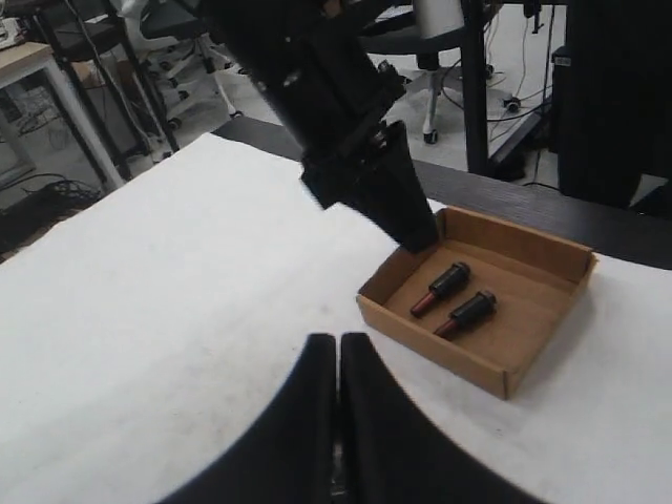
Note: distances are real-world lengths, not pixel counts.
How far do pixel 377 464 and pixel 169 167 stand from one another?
83.5 centimetres

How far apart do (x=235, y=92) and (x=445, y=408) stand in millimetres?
2740

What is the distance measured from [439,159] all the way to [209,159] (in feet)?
4.199

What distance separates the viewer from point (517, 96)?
216.4cm

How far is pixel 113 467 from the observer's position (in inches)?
17.58

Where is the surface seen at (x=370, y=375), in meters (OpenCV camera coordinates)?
(0.006, 0.027, 0.095)

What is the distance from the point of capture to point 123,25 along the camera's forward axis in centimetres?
208.8

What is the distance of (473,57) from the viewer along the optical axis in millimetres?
1394

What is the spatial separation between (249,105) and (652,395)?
258.5 centimetres

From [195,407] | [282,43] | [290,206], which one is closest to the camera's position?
[282,43]

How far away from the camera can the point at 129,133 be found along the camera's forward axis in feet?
8.175

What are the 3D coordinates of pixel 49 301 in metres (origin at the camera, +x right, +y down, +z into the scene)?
(-0.355, 0.091, 0.642)

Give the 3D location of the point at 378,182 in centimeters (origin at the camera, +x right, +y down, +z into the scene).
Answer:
(2.5, -2.8, 30.9)

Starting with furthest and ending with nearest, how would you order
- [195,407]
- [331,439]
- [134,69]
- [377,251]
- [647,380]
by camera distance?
[134,69] → [377,251] → [195,407] → [647,380] → [331,439]

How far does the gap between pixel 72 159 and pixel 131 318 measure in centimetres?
241.8

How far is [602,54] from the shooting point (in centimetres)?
78.5

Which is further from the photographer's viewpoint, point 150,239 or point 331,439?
point 150,239

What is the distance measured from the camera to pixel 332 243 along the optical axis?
1.997ft

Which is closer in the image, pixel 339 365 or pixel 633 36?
pixel 339 365

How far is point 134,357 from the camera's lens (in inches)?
21.22

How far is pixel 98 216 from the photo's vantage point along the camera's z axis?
775mm

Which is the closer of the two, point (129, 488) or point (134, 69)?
point (129, 488)

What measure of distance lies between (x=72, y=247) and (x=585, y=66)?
32.28 inches
